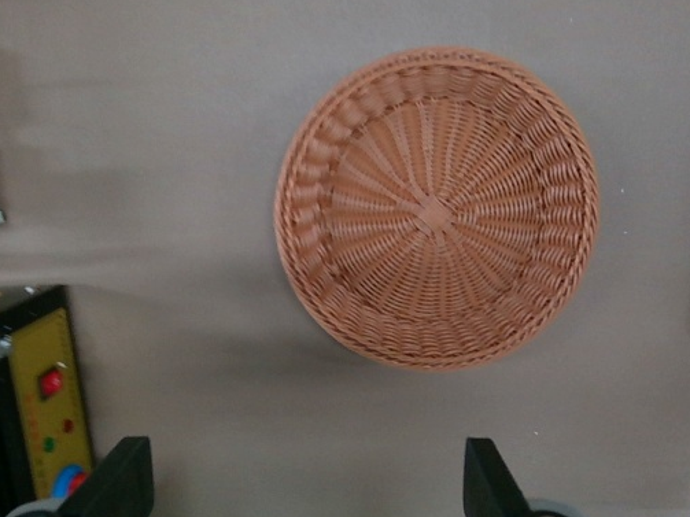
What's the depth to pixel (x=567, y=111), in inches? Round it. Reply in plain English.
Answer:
The camera sees pixel (x=567, y=111) at a depth of 18 in.
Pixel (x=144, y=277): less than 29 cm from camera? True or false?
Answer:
false
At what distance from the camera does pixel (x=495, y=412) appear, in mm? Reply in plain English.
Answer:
From the viewpoint of this photo, pixel (x=495, y=412) is 577 mm away.
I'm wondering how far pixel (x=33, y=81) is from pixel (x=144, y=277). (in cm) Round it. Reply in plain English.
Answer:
Measured point to point, pixel (x=144, y=277) and pixel (x=33, y=81) are 21 cm apart.
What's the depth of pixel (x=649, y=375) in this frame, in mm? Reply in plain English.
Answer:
Pixel (x=649, y=375) sits 568 mm from the camera.
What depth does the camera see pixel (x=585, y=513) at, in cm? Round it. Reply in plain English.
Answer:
Pixel (x=585, y=513) is at a depth of 60 cm.
